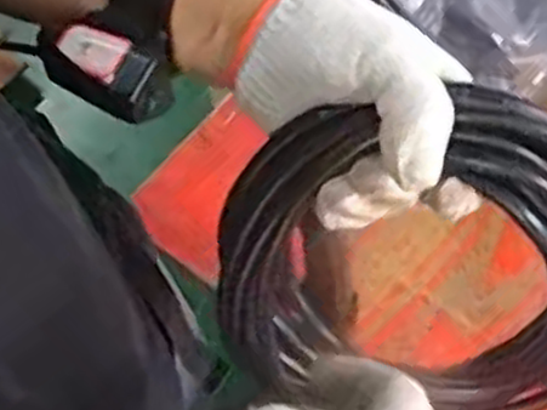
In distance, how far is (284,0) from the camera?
0.419 meters

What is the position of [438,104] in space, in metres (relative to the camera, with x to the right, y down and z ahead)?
(0.070, -0.042, 0.377)

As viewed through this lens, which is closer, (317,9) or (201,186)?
(317,9)

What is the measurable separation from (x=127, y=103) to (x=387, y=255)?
0.414 m

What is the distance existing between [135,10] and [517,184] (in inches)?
7.94

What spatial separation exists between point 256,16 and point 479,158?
0.123 m

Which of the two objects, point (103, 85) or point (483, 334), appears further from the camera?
point (483, 334)

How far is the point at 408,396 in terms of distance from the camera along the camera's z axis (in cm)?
37.0

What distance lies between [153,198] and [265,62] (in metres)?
0.430

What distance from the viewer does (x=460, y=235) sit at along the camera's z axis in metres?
0.799

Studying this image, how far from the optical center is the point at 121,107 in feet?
1.418

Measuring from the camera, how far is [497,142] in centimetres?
39.7

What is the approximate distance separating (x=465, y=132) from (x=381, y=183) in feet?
0.143

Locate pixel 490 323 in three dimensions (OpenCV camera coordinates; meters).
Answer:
(0.189, 0.103, 0.772)

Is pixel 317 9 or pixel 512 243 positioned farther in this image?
pixel 512 243

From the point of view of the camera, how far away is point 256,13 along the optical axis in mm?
422

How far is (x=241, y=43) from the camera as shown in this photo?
1.389ft

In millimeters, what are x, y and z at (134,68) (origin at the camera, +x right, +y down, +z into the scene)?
(-66, -65, 430)

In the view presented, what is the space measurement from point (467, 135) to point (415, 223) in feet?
1.367

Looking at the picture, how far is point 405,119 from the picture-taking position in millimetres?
378

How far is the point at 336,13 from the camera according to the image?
0.403 m
